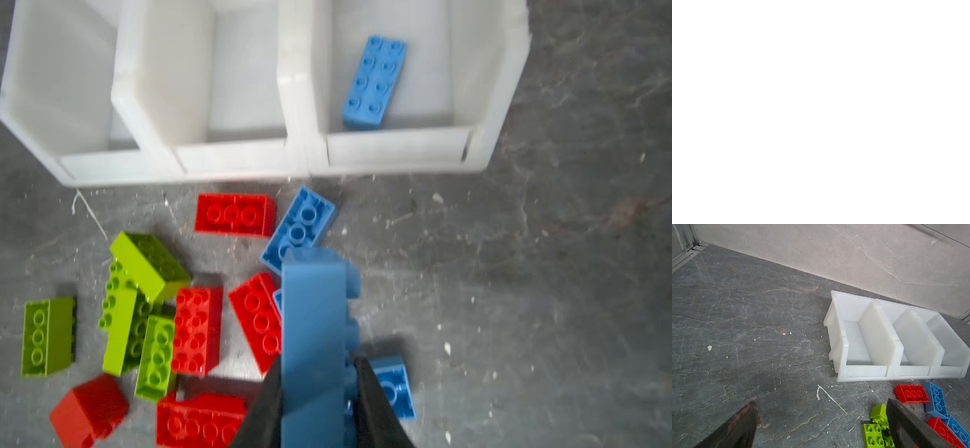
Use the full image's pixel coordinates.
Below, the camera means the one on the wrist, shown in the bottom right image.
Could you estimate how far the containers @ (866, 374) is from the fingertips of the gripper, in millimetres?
around 180mm
